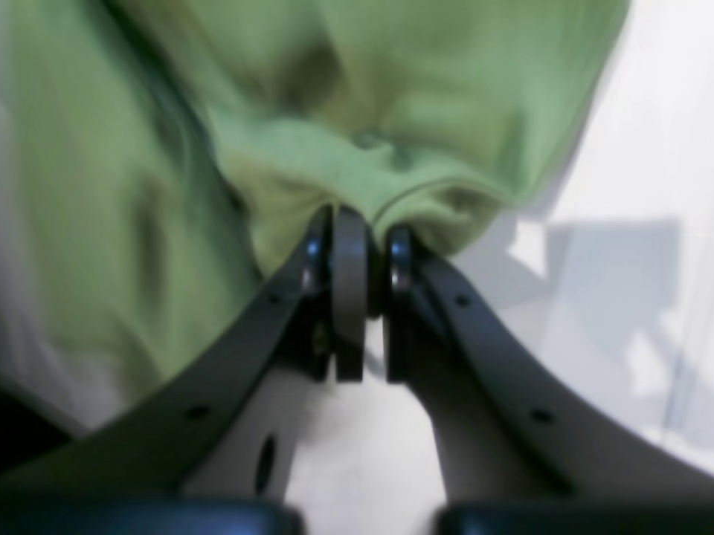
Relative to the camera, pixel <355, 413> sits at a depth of 9.2 in.
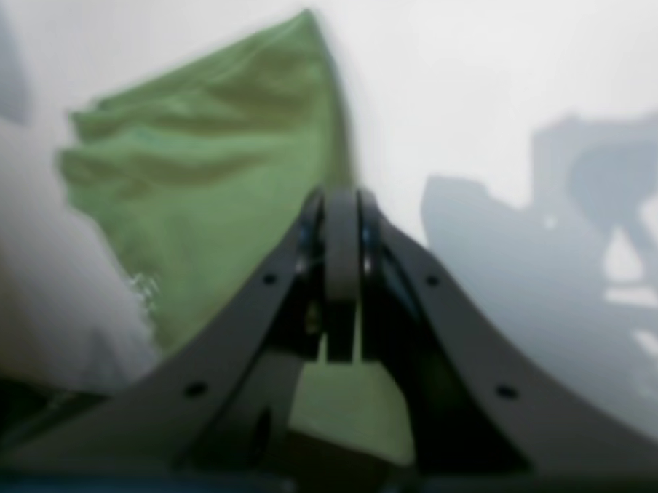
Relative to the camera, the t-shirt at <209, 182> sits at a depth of 10.7 in.
